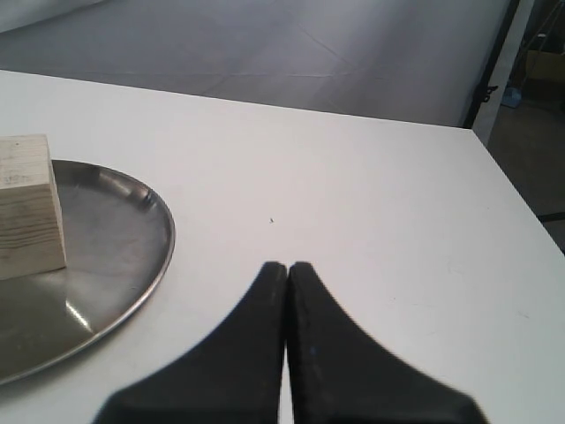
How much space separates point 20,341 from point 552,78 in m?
3.75

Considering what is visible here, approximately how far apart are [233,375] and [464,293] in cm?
36.3

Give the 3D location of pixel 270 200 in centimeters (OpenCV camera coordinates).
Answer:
(-1.1, 0.6, 45.8)

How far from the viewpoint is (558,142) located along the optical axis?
261.5 cm

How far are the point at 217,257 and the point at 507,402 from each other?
0.24m

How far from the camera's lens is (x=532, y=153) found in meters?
2.45

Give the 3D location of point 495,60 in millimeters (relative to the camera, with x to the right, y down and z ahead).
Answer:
(419, -262, 858)

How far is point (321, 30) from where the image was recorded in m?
0.84

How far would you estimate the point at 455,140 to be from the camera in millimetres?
639

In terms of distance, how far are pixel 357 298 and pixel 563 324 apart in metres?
0.17

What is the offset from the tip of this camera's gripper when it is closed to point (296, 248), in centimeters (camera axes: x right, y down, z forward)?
(1.2, 1.6, 27.9)

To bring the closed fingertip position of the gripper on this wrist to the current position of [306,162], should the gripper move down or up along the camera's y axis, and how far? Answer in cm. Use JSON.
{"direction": "up", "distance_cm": 7.4}

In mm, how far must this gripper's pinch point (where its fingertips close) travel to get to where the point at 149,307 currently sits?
231

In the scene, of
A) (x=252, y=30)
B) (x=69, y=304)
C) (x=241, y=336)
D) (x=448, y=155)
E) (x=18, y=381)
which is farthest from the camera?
(x=252, y=30)

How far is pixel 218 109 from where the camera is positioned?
2.033ft

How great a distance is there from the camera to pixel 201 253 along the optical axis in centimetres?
37.8

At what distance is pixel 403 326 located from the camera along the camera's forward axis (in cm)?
34.2

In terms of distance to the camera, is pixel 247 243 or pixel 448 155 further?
pixel 448 155

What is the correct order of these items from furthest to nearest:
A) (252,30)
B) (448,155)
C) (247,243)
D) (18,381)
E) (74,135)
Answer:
1. (252,30)
2. (448,155)
3. (74,135)
4. (247,243)
5. (18,381)

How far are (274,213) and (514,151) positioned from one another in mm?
2405

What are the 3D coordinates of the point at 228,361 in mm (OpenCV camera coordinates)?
(-8, 26, 68)

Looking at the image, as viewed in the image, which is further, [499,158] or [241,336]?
[499,158]

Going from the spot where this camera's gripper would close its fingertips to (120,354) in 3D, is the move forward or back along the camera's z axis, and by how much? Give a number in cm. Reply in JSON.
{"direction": "forward", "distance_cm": 16.9}

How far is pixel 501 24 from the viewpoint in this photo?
0.82 metres

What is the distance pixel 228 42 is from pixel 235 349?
0.85 meters

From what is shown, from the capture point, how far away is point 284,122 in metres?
0.62

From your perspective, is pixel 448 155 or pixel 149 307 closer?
pixel 149 307
